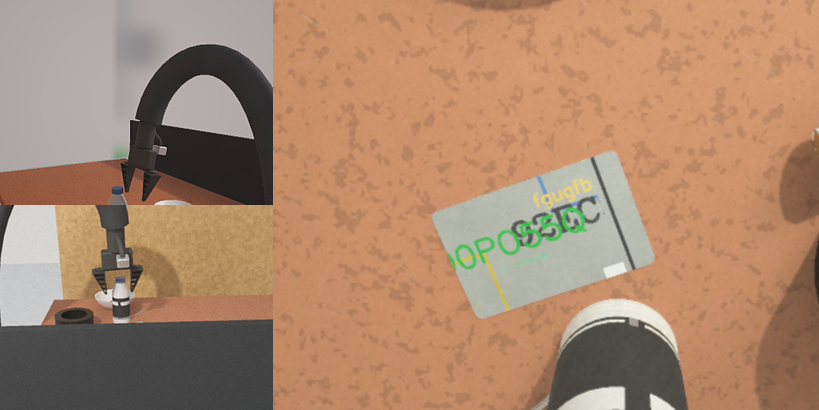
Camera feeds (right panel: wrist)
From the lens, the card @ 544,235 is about 9.0 inches away.
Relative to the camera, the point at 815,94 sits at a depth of 7.6 inches.
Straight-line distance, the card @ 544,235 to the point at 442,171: 2.0 inches.
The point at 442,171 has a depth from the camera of 9.0 inches.
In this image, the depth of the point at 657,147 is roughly 8.3 inches.
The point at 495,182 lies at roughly 8.9 inches from the camera.
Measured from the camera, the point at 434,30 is 8.2 inches away.
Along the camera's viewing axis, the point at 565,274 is 9.2 inches out.
